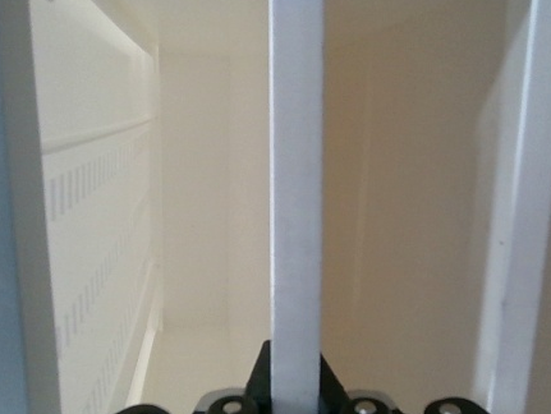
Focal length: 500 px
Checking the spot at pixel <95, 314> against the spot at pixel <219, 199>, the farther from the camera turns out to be the spot at pixel <219, 199>.
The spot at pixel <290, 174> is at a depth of 11 centimeters.
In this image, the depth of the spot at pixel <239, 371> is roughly 42 centimeters.
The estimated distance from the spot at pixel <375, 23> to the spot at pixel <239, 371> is 31 centimeters.
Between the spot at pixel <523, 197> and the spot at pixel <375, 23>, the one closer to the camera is the spot at pixel <523, 197>.
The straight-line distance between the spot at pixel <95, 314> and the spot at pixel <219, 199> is 26 centimeters.
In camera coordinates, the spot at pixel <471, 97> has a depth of 15 centimeters.
